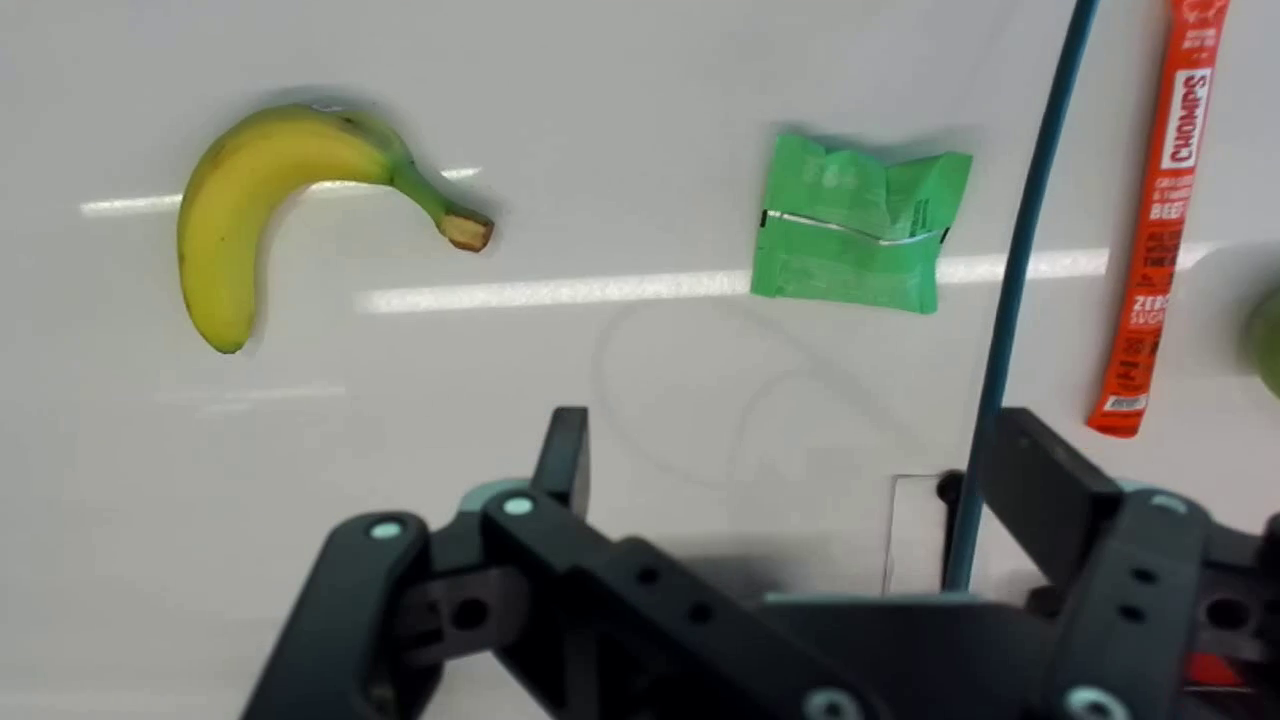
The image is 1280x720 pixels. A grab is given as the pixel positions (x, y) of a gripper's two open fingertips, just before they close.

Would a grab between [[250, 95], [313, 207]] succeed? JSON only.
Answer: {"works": true}

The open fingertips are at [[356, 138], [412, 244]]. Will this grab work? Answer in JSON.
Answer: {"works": false, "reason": "finger_hits_object"}

